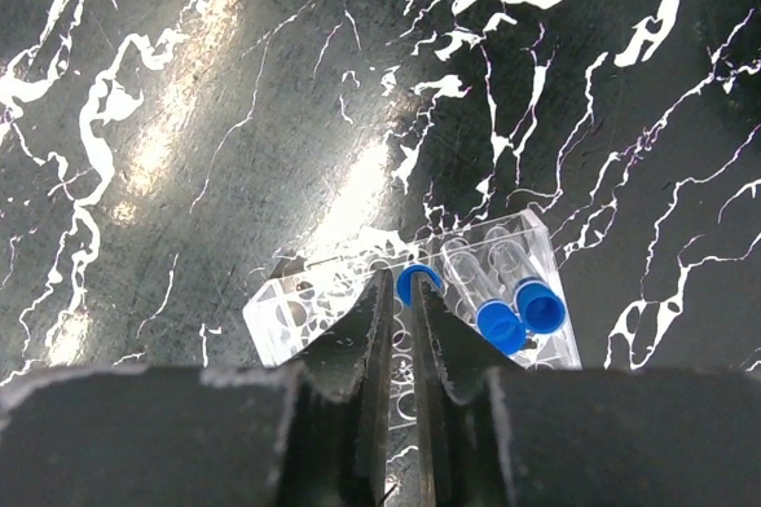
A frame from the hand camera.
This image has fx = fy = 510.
**From the wrist camera view, how far is the blue cap at (500,326) from the fingertips?
A: 0.7 in
B: 1.4 in
C: 2.8 in**
B

